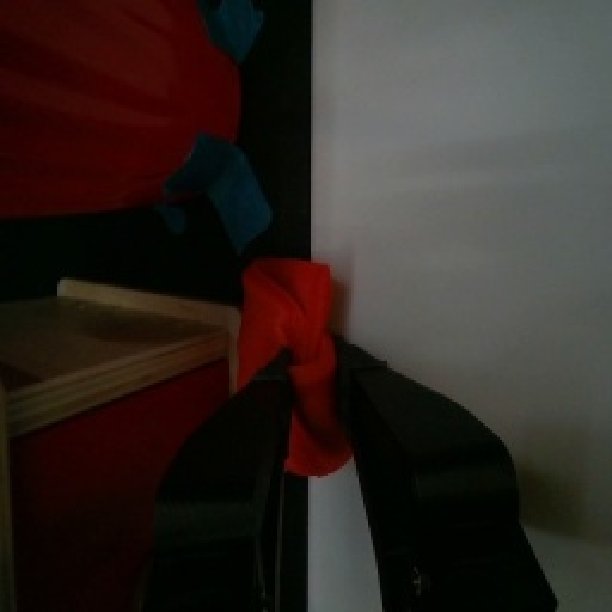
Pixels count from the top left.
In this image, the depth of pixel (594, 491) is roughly 11 cm.
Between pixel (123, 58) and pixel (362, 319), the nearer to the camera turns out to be pixel (123, 58).
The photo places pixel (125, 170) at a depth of 12 cm.
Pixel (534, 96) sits 10 cm from the camera.
